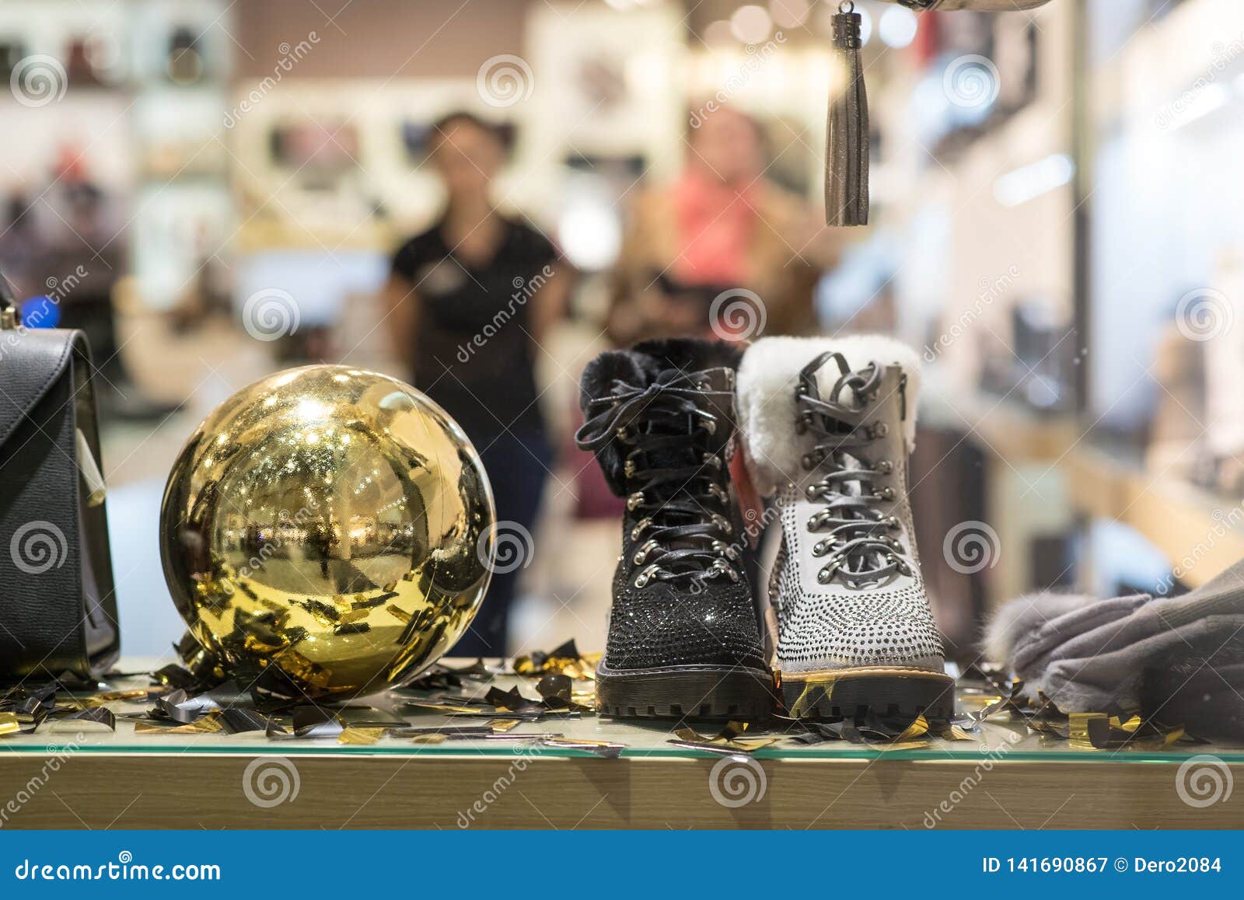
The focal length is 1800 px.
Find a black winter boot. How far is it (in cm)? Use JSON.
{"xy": [673, 537], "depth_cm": 108.7}
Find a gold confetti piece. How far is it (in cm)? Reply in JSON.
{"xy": [725, 738], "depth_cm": 99.0}
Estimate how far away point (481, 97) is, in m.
1.56
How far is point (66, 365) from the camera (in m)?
1.12
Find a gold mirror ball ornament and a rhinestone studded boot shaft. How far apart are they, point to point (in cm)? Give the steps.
Gold mirror ball ornament: at (327, 530), depth ≈ 100.8 cm
Rhinestone studded boot shaft: at (843, 528), depth ≈ 106.6 cm
Offset in the image plane ≈ 29.7 cm
Depth offset = 106.6 - 100.8 = 5.8 cm
Distance = √(offset in the image plane² + depth offset²) = √(29.7² + 5.8²) = 30.3 cm
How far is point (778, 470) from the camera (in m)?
1.11
